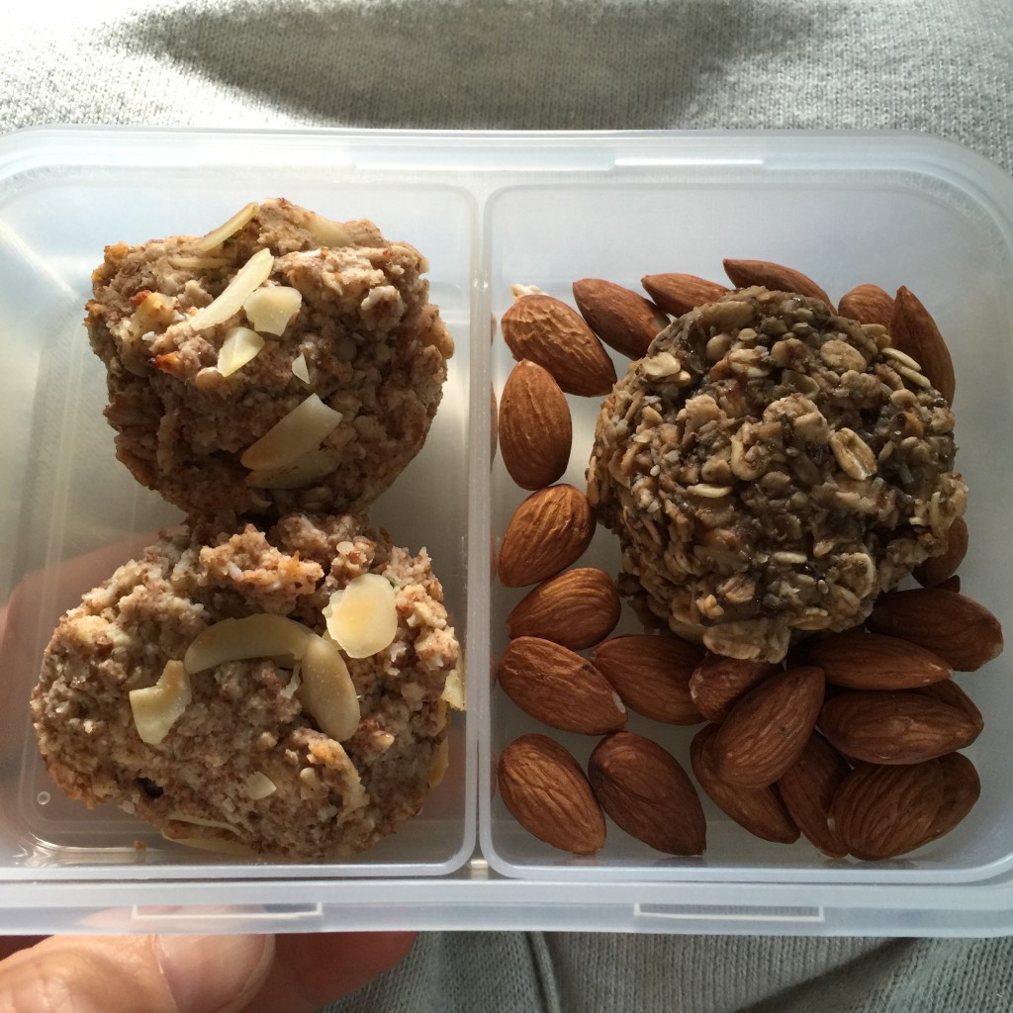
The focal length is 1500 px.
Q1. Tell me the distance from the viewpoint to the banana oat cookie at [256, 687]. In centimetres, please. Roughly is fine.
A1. 21 cm from the camera.

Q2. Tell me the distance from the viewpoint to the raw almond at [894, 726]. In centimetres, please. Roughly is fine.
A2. 22 cm from the camera.

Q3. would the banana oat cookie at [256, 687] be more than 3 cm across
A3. yes

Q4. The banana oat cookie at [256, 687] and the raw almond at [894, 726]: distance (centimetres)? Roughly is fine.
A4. Roughly 9 cm.

